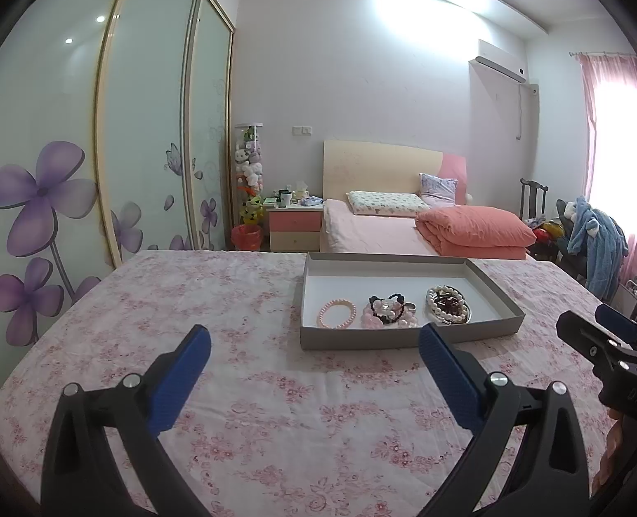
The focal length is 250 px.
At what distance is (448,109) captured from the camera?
2.007 m

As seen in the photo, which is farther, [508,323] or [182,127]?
[182,127]

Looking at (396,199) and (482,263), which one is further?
(396,199)

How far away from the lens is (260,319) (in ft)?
1.085

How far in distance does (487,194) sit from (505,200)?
0.327m

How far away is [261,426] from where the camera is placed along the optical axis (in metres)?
0.186

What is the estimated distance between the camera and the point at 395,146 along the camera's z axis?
213.0 cm

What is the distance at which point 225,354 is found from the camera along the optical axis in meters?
0.266

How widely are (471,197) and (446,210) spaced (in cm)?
131.2

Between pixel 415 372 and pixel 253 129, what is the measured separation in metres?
2.178

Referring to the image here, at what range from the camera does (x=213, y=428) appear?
0.575ft

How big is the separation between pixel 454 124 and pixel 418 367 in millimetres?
2688

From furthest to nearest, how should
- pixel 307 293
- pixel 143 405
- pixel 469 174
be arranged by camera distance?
pixel 469 174, pixel 307 293, pixel 143 405

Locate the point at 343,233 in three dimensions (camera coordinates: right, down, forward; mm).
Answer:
(157, -157, 1558)

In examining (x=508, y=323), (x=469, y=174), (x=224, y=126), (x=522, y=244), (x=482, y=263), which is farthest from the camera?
(x=469, y=174)

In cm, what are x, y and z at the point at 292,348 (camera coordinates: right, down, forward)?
(-3.0, 10.5, 28.3)

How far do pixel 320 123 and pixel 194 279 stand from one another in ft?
6.913

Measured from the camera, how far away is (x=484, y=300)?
372mm

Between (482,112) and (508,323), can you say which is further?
(482,112)

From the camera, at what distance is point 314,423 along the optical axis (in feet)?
0.634

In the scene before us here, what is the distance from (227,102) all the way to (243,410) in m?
2.428

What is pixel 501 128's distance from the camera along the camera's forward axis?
6.729 feet

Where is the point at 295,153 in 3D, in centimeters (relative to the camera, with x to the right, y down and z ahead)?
(-21.2, -96.0, 218.6)
